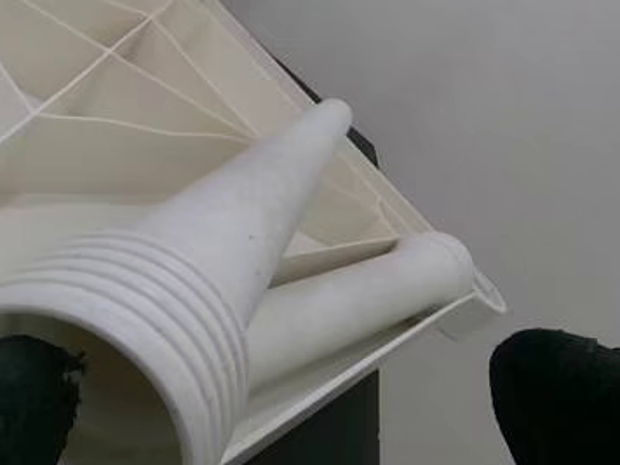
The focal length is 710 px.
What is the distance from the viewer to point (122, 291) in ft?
0.312

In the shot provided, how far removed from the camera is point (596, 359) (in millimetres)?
85

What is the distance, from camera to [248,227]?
0.162 m

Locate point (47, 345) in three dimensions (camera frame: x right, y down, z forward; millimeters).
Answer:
(-33, 14, 85)

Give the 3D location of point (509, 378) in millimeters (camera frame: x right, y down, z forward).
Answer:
(28, 21, 100)

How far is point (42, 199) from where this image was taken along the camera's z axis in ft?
0.684

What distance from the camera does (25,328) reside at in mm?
91

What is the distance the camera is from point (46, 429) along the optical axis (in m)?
0.078

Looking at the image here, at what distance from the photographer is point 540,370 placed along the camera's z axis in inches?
3.61

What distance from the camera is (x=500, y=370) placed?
103 mm

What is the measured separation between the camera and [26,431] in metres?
0.073
